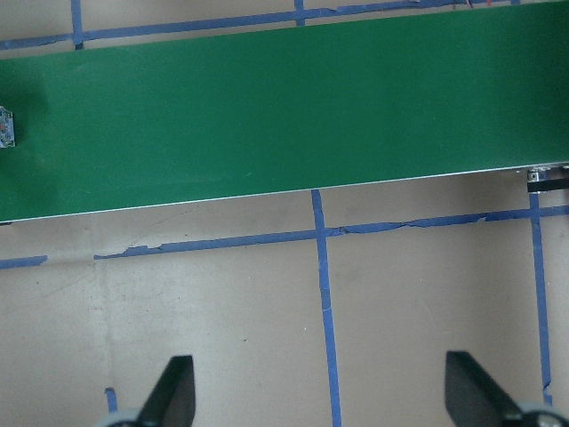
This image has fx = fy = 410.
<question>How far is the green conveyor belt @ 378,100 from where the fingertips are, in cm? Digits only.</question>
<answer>28.4</answer>
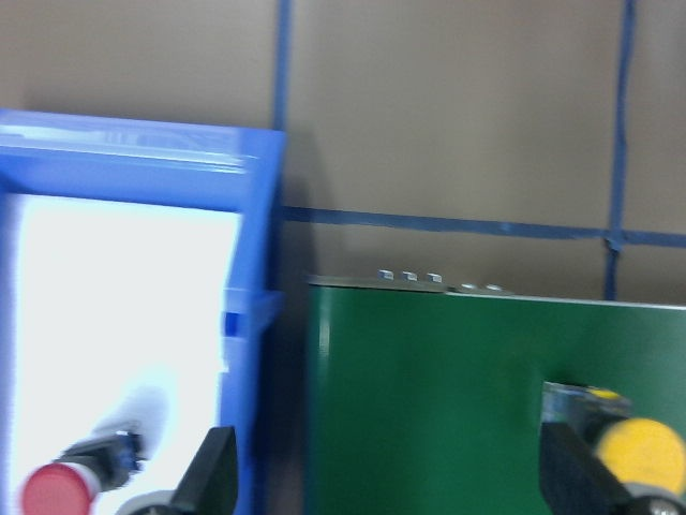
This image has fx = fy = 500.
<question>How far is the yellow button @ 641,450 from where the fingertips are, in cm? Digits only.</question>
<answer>14.5</answer>
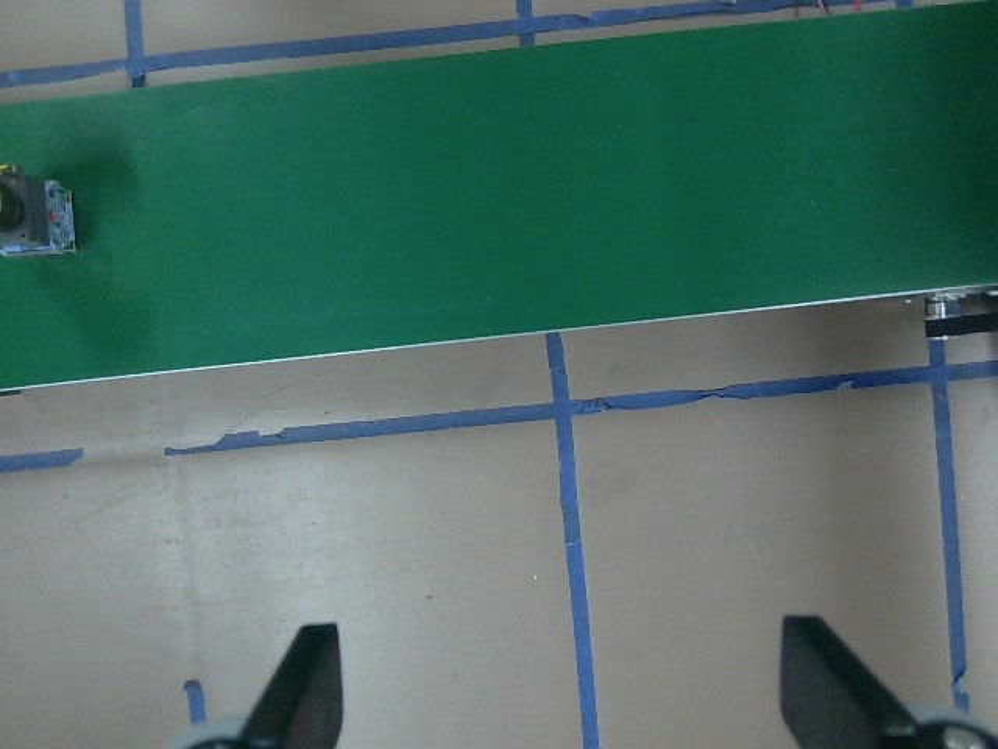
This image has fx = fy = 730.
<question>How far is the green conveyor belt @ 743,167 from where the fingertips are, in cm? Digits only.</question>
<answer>29.9</answer>
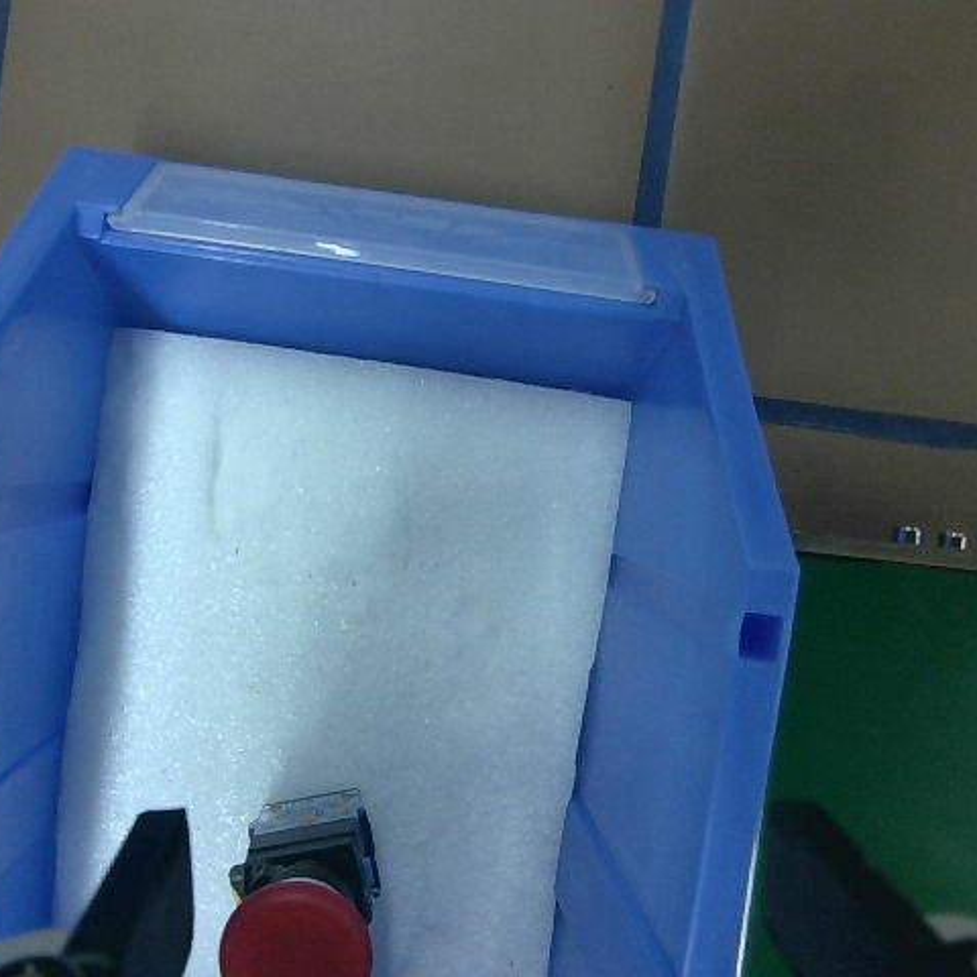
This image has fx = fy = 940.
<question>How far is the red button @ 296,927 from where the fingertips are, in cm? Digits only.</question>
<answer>10.0</answer>
